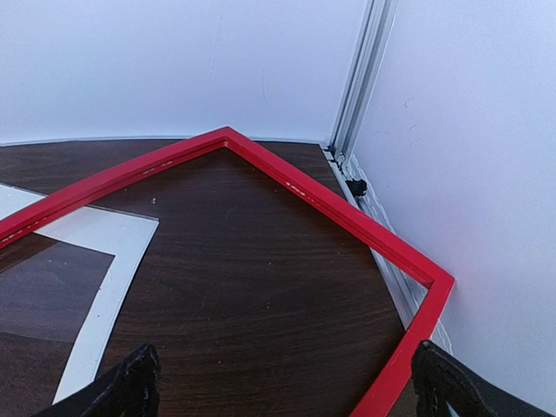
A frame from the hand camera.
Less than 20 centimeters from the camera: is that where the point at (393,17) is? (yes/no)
No.
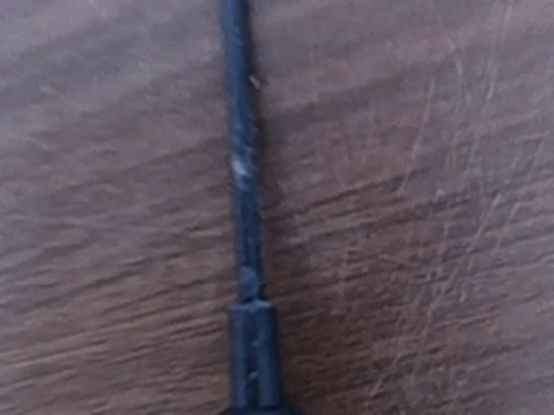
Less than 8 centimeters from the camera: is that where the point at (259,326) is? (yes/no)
No.
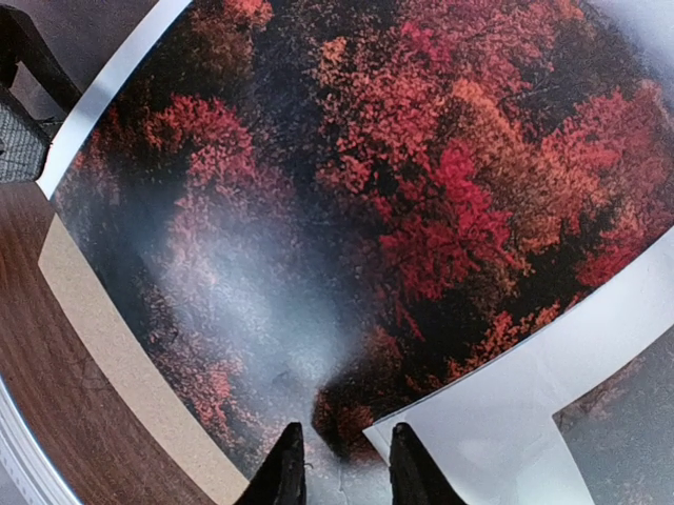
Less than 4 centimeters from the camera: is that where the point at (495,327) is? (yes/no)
No.
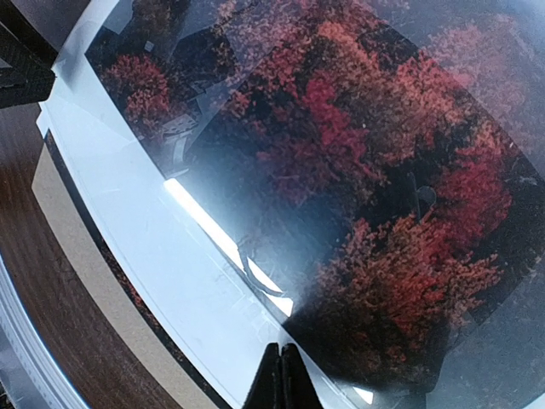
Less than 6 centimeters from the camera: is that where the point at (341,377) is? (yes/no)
No.
